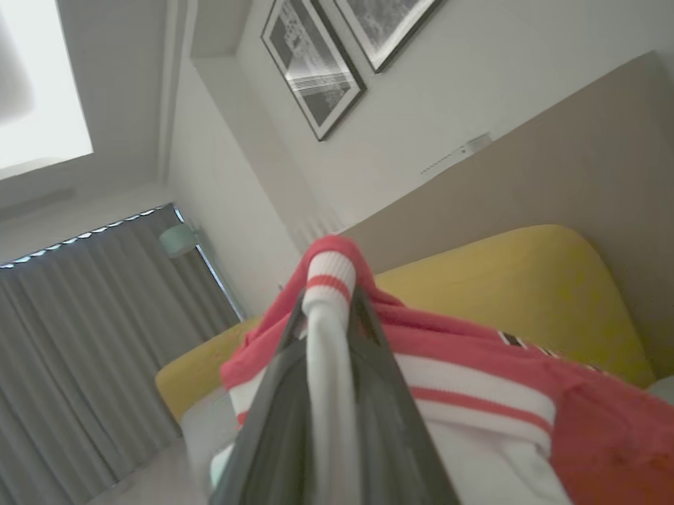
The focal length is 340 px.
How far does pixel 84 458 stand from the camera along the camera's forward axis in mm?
2695

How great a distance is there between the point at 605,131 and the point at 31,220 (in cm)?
404.1

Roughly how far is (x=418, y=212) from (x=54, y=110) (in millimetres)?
2410

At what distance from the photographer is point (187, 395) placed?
257.7 centimetres

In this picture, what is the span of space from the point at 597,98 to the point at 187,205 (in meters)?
3.270

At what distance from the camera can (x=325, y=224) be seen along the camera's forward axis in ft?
6.681

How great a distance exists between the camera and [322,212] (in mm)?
2049

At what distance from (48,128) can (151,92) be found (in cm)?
71.0

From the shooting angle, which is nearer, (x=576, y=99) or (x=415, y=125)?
(x=576, y=99)

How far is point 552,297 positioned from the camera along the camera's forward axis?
66.1 cm

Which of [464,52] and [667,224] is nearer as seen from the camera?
[667,224]

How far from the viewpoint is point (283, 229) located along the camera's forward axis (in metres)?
1.964

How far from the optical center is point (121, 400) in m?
2.948

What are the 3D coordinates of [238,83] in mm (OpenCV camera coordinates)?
(-585, -1002, 2048)

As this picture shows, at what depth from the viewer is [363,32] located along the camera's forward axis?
134.9 cm

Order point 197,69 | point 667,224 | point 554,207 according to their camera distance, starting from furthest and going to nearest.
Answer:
point 197,69, point 554,207, point 667,224

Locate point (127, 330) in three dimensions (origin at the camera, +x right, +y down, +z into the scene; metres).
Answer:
(-1.971, 0.730, 3.124)

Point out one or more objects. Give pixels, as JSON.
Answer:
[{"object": "red garment", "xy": [478, 393]}]
